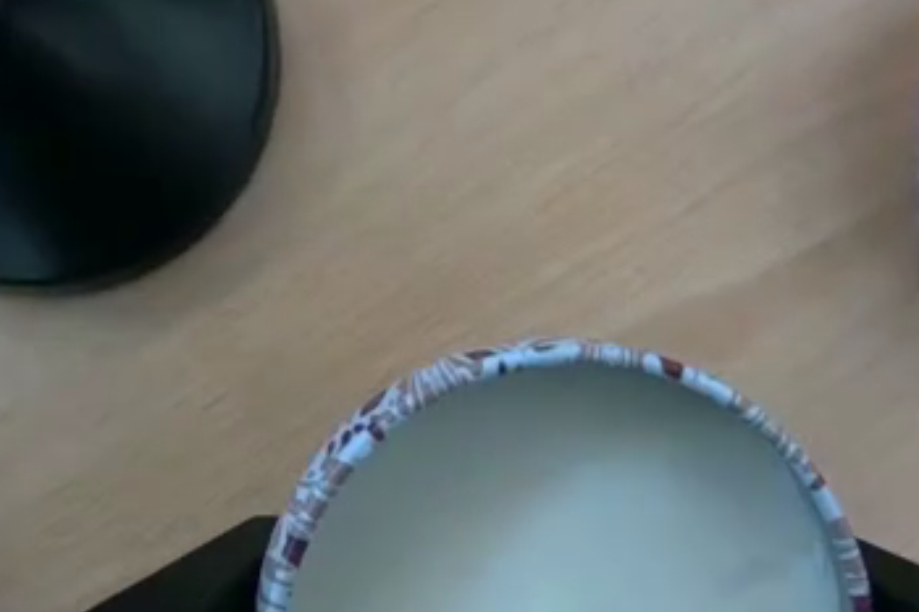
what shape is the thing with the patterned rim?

Round

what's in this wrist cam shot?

A round container or lid with a patterned rim and a pale inside sits between two dark gripper fingers over a light wood surface, with a glossy black rounded object in the top left corner.

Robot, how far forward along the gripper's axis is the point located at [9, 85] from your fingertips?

~2.3 cm.

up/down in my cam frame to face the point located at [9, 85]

Up.

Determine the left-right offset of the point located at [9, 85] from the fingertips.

Left 7.0 cm.

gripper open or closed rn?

Open, with a round object between the fingers

